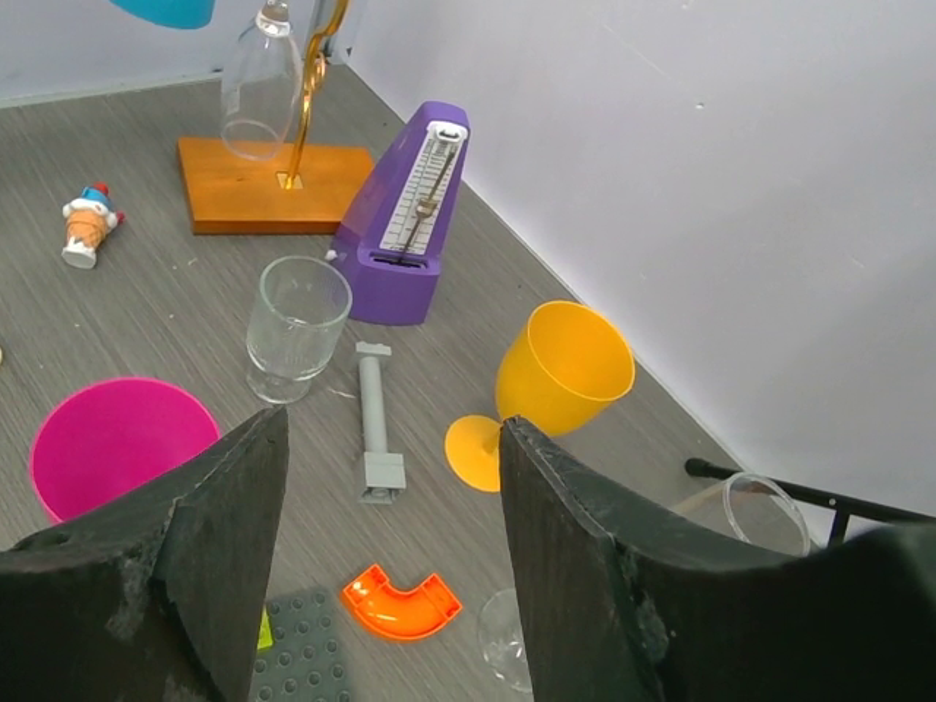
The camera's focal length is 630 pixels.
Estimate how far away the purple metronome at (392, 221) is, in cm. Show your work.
True size ≈ 19.8 cm
Edges: (370, 322), (417, 110)
Apparent size = √((417 − 370)² + (322 − 110)²) = 217 px
Depth = focal length × true size / apparent size = 630 × 19.8 / 217 = 57.5 cm
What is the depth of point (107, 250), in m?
0.56
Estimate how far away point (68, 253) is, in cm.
51.9
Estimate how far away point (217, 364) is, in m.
0.53
